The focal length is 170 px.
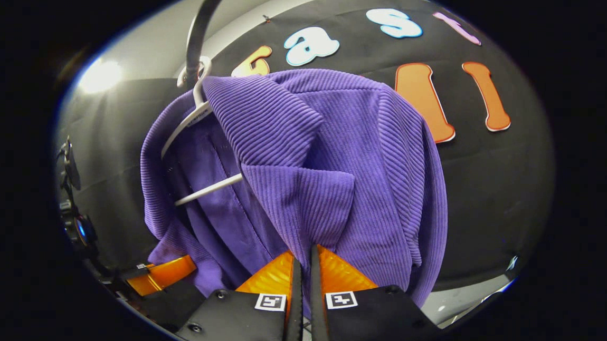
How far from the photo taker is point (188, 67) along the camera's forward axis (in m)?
0.136

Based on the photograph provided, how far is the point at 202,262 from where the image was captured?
0.564 feet

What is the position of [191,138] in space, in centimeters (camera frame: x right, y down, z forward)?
(-14.0, -4.7, 17.5)

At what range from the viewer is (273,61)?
0.525 metres

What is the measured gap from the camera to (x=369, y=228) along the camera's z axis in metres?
0.118

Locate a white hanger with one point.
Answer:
[195, 118]

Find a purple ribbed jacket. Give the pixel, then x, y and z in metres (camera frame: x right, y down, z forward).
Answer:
(332, 155), at (0.022, -0.012, 0.124)

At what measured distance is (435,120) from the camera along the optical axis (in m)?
0.376

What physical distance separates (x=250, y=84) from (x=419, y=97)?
1.649ft

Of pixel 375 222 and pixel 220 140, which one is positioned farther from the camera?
pixel 220 140

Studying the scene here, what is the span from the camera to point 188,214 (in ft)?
0.613

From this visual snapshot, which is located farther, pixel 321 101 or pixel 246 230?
pixel 246 230

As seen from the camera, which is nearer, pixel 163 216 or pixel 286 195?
pixel 286 195

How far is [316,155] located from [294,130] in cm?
2.6

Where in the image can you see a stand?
(71, 203)

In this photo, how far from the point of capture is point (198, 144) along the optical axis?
0.581ft

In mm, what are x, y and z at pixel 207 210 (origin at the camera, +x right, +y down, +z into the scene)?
(-129, 59, 195)

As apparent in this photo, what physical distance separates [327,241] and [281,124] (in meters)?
0.106

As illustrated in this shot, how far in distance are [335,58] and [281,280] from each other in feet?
2.094

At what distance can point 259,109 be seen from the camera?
0.114 m
